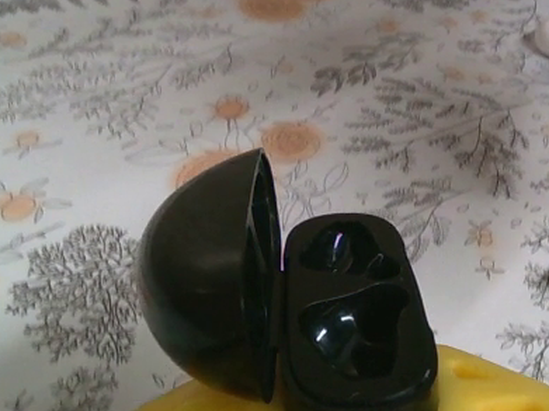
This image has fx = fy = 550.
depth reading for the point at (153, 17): 33.9 cm.
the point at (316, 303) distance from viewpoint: 8.0 cm.
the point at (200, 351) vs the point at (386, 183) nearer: The point at (200, 351).
